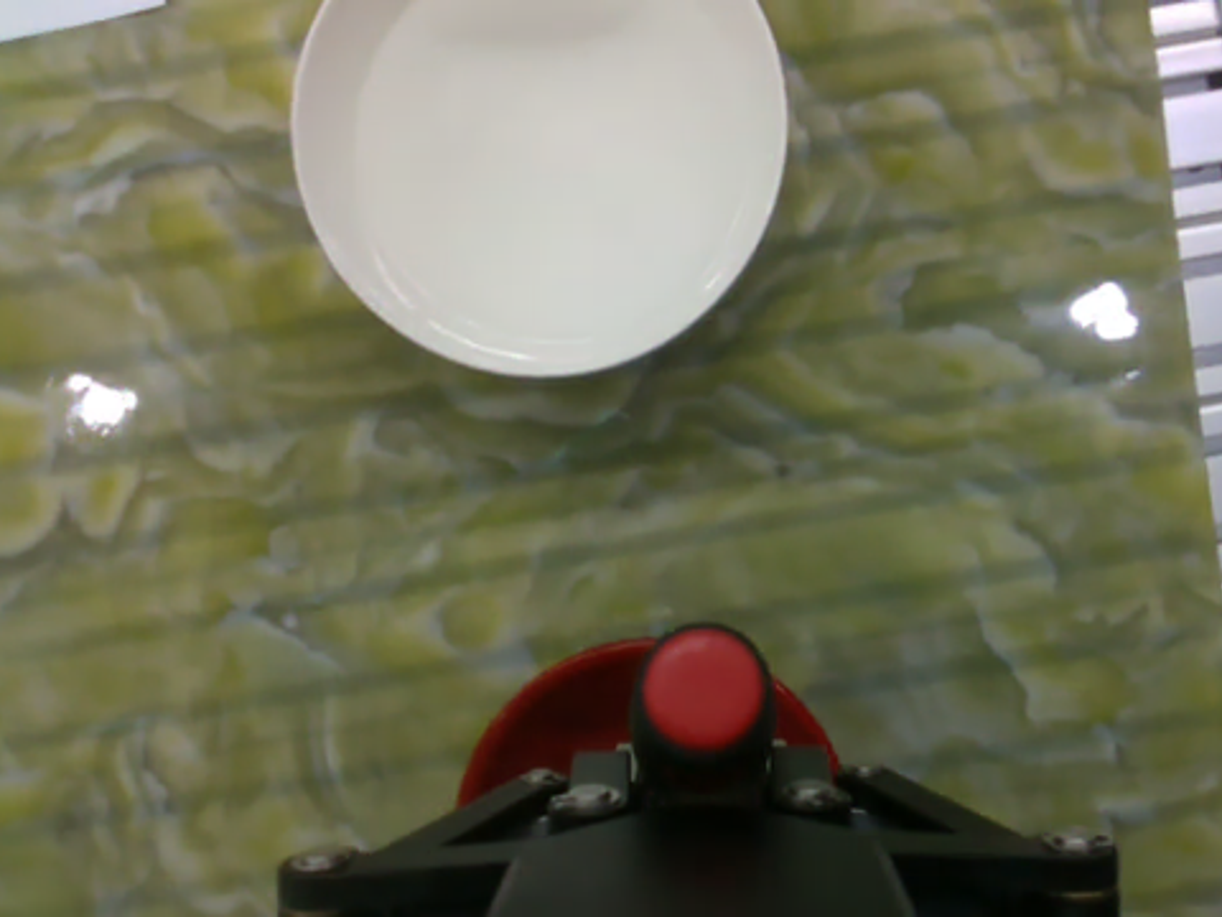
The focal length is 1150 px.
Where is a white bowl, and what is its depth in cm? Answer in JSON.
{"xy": [543, 138], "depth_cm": 48.5}
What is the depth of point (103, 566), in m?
0.515
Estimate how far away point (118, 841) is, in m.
0.522
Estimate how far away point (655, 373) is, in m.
0.514
